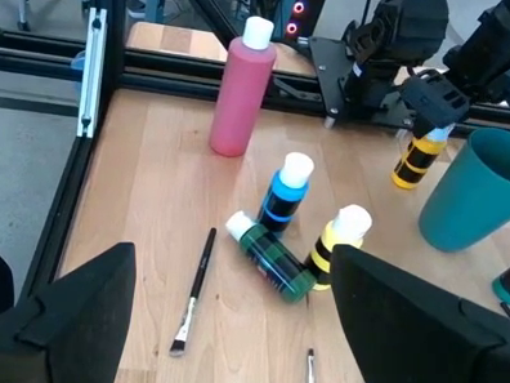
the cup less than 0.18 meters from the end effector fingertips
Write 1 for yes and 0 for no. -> 0
